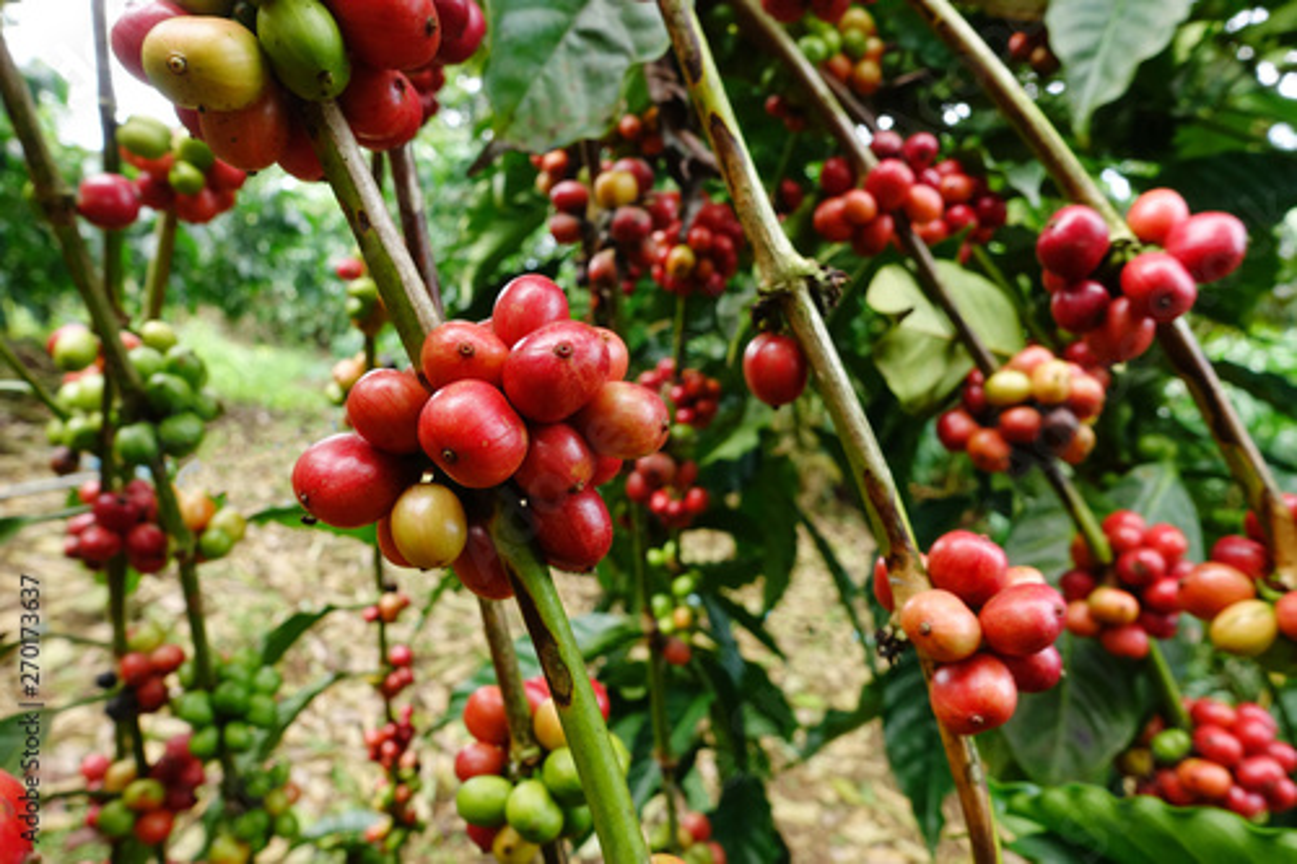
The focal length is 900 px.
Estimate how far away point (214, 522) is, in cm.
28.2
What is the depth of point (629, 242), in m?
0.295
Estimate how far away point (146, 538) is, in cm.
25.3
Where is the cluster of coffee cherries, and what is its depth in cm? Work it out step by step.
Pixel: (488, 437)
Endpoints: (307, 507), (647, 387)
Apparent span = sqrt((647 - 307)^2 + (507 - 387)^2) = 361 px
Actual span ≈ 4.6 cm
Distance from the camera = focal length * actual span / apparent span = 900 * 4.6 / 361 = 11.5 cm
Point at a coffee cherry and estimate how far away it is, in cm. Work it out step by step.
Pixel: (974, 694)
Endpoints: (932, 701), (1015, 688)
Apparent span = sqrt((1015 - 932)^2 + (701 - 688)^2) = 84 px
Actual span ≈ 1.4 cm
Distance from the camera = focal length * actual span / apparent span = 900 * 1.4 / 84 = 15.0 cm
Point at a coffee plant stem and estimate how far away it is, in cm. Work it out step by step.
Pixel: (512, 548)
Endpoints: (320, 107), (642, 860)
Apparent span = sqrt((642 - 320)^2 + (860 - 107)^2) = 819 px
Actual span ≈ 9.9 cm
Distance from the camera = focal length * actual span / apparent span = 900 * 9.9 / 819 = 10.9 cm
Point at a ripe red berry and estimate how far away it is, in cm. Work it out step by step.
Pixel: (351, 481)
Endpoints: (294, 481), (416, 478)
Apparent span = sqrt((416 - 294)^2 + (481 - 478)^2) = 122 px
Actual span ≈ 1.6 cm
Distance from the camera = focal length * actual span / apparent span = 900 * 1.6 / 122 = 11.8 cm
